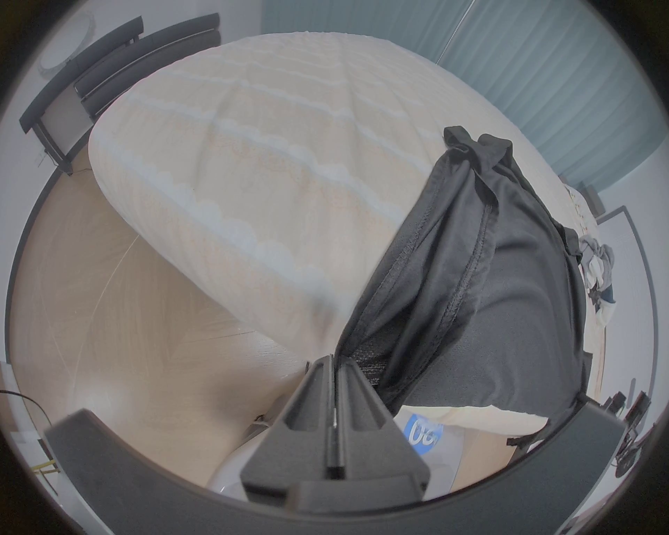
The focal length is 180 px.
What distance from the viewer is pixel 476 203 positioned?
0.15 m

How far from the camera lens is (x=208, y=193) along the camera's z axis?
10.4 cm

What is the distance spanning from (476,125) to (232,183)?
0.46m

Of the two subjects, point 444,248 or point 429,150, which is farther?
point 429,150

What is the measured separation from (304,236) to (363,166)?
0.08 meters

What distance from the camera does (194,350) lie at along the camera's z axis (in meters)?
0.49

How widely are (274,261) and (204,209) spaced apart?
0.202ft

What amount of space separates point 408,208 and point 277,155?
110mm

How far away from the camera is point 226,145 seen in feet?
0.38

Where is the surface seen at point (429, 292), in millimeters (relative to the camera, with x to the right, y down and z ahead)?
(70, 19, 122)

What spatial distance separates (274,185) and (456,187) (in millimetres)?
160

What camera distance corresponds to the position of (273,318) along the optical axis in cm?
10.5

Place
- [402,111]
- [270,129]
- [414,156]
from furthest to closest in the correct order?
1. [402,111]
2. [414,156]
3. [270,129]

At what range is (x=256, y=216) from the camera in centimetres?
10.7

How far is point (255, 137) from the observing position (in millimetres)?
122

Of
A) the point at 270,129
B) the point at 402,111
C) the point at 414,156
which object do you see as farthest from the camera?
the point at 402,111

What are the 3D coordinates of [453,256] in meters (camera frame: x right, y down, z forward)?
(0.098, -0.009, 0.131)

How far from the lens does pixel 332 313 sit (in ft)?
0.35

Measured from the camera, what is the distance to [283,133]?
12.8 centimetres

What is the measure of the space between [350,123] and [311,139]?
0.05m

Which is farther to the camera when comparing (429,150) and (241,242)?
(429,150)

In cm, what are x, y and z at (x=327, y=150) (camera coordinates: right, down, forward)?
(-0.6, -9.5, 13.1)
